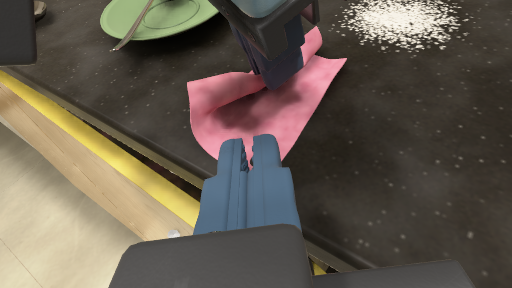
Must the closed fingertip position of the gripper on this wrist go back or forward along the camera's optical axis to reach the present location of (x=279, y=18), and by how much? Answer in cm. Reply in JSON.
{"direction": "back", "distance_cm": 4.7}

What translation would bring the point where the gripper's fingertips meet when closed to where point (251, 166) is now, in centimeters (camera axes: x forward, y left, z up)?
(3.5, 0.1, -0.5)

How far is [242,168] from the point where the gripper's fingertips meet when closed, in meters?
0.026

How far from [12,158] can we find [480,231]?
1730 millimetres

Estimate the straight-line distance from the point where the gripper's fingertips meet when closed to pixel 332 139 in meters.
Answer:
0.063

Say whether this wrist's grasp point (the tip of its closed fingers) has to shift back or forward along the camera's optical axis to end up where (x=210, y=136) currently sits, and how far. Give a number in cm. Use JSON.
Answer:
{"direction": "forward", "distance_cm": 5.2}

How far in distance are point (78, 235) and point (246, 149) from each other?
114.5 cm

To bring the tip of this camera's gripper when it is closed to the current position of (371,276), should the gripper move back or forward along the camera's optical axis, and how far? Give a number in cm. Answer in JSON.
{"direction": "back", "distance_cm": 9.0}

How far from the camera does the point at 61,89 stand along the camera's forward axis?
0.278 metres

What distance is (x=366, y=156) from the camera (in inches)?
7.32

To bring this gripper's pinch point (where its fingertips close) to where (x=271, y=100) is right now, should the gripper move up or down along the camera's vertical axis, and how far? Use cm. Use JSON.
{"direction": "up", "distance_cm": 3.8}

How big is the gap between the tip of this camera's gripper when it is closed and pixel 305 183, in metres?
0.039

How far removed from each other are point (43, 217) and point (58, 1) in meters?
1.054

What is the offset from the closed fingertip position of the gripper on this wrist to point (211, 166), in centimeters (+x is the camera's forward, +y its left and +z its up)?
(4.1, 2.5, -0.5)

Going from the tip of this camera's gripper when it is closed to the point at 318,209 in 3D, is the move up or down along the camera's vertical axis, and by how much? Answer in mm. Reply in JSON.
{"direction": "down", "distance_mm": 26}

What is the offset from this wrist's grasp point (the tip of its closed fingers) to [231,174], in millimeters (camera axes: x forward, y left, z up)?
(-32, 8, -3)

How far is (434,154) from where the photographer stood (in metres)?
0.180

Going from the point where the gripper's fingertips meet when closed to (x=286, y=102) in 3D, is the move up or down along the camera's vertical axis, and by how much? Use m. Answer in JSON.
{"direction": "up", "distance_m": 0.036}

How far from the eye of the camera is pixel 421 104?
8.05 inches

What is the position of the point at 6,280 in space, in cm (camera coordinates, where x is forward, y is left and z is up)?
(105.7, 80.4, -44.0)
